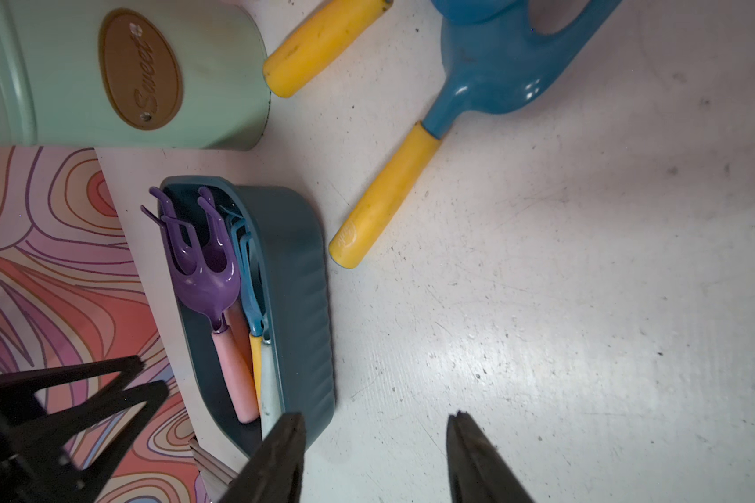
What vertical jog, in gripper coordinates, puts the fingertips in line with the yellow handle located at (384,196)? Up 4.2 cm
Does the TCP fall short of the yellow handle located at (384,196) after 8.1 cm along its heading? Yes
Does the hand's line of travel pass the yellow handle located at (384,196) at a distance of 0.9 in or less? No
